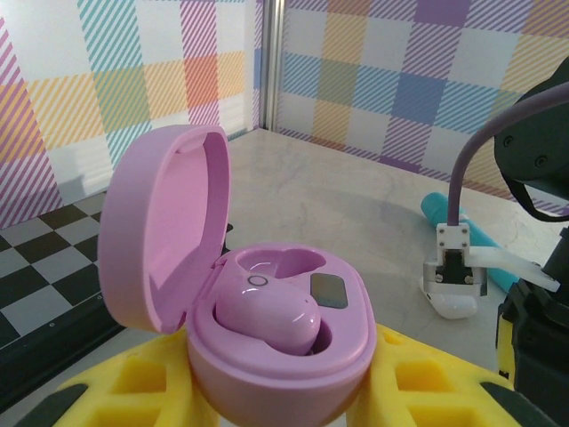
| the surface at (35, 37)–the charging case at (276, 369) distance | 51.4 cm. |
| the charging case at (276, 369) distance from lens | 5.6 cm. |
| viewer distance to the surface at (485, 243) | 43.2 cm. |
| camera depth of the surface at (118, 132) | 54.7 cm. |
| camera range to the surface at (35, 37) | 41.0 cm. |
